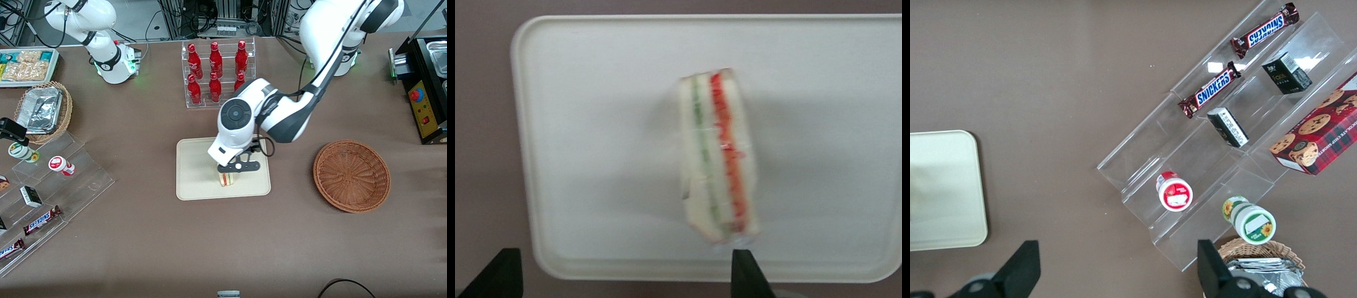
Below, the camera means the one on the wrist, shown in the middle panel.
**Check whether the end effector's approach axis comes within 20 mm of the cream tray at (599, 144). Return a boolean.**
false

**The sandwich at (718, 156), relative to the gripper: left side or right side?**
Should be right.

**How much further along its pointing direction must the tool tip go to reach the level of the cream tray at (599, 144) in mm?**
188 mm from the fingertips.

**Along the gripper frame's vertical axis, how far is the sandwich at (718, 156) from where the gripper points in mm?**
24 mm up in the tool frame.

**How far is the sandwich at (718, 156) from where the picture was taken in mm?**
It's 257 mm away.

